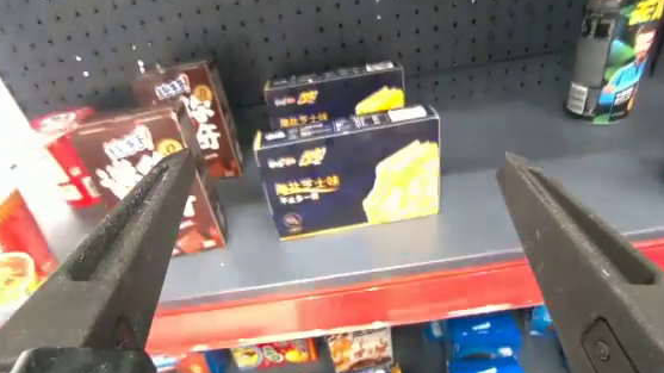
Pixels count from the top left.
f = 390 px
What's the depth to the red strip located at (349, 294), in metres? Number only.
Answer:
0.336
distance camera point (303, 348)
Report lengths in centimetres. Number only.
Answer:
67.5
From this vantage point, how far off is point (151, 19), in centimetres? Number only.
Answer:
46.8
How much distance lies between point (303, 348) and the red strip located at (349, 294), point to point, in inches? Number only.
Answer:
15.5
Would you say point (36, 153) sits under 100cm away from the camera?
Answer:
yes
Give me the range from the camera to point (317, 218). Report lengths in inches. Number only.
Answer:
14.8
